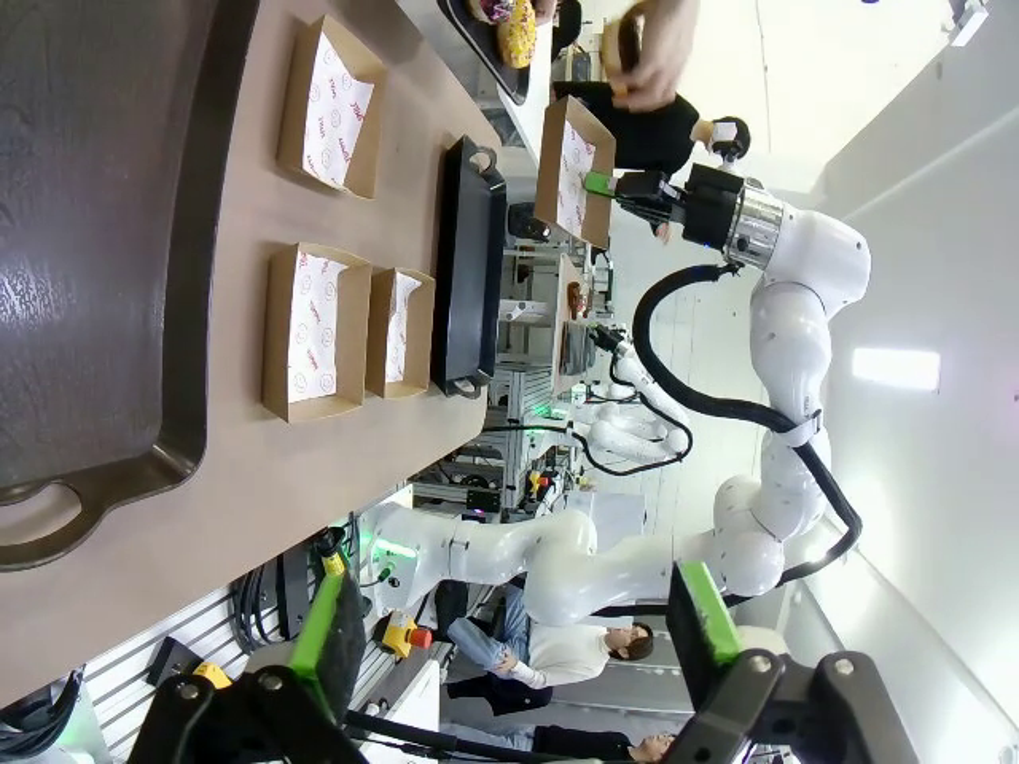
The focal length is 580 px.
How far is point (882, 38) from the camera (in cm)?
268.7
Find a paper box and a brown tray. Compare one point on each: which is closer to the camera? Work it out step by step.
Paper box: pixel (387, 317), depth ~ 60.1 cm
Brown tray: pixel (118, 102), depth ~ 24.9 cm
Compare the depths: 24.9 < 60.1
Closer to the camera: brown tray
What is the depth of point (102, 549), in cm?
27.7
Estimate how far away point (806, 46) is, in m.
3.151
